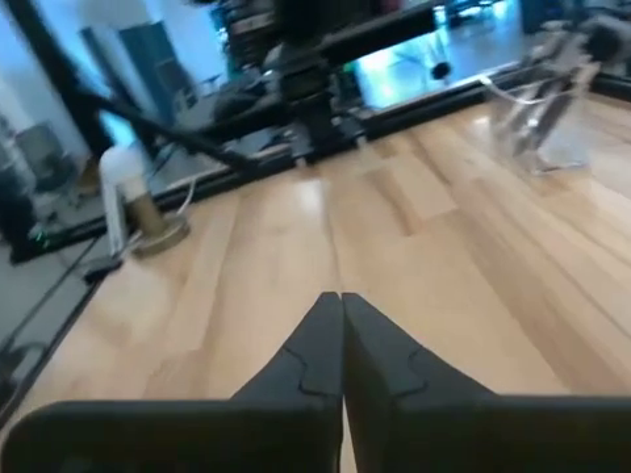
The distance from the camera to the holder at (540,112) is 43 cm.
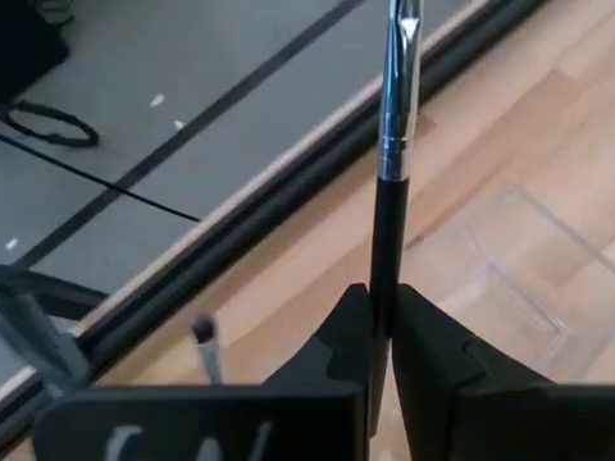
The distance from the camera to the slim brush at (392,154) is 9 cm.
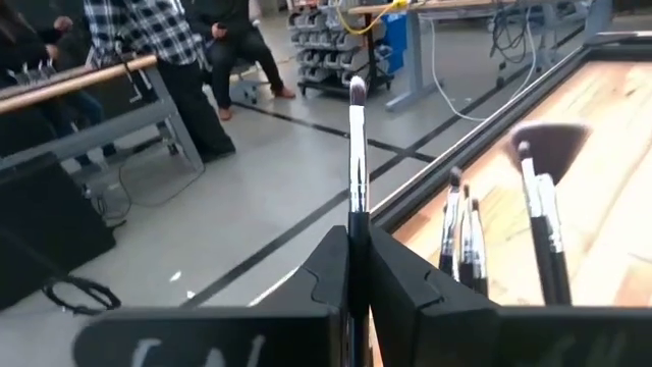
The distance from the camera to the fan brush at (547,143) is 17 cm.
